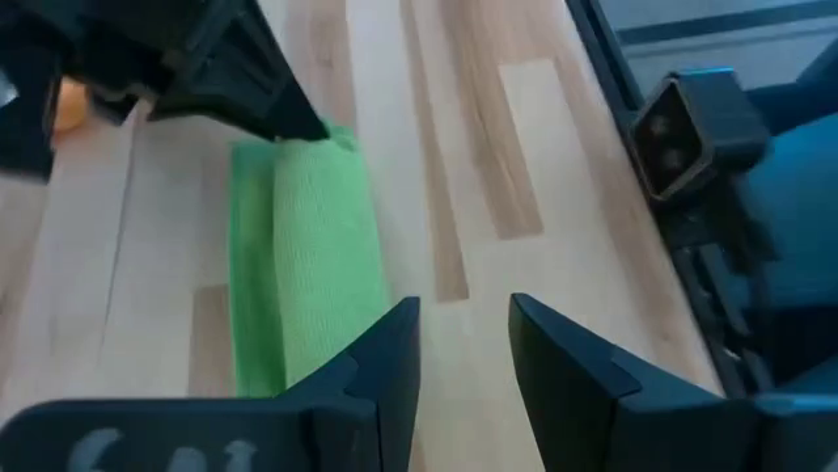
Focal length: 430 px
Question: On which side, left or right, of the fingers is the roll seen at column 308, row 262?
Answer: Left.

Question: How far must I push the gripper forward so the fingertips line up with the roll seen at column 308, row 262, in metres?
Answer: About 0.079 m.

